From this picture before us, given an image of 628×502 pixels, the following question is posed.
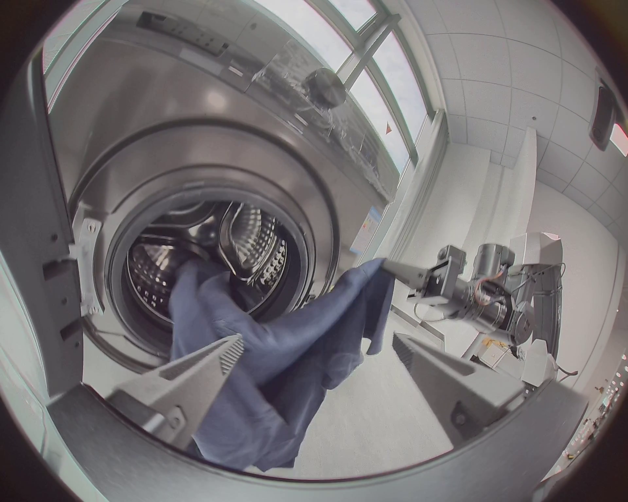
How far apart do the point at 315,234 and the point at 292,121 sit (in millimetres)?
175

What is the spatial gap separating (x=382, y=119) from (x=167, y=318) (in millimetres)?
1964

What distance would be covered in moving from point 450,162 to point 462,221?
3.041 ft

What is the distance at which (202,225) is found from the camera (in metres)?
0.416

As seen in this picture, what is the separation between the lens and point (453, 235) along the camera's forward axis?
184.1cm

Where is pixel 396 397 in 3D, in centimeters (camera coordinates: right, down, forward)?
(43.5, 77.7, 66.1)

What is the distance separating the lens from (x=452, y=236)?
184.2 centimetres

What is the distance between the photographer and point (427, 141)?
5.531 ft

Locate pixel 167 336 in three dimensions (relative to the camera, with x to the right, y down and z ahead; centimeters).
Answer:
(-25.6, 15.2, 22.0)

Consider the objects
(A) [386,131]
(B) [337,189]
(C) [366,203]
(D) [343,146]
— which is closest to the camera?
(D) [343,146]

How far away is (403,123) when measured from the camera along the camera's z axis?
4.595 ft

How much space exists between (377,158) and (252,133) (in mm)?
233

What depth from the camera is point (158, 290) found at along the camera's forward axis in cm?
36.5

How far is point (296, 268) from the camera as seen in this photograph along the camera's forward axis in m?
0.315

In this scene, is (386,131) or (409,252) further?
(409,252)

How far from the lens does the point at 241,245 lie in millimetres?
528

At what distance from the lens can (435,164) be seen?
180.6 centimetres

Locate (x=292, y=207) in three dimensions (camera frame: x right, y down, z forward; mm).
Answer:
(-31, -64, 244)

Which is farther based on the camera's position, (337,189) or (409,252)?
(409,252)

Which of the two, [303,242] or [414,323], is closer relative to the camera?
[303,242]

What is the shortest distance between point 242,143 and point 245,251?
0.428 meters

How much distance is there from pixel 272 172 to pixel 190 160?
0.100 meters

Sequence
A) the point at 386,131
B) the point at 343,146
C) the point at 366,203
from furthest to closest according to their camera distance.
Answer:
the point at 386,131, the point at 366,203, the point at 343,146
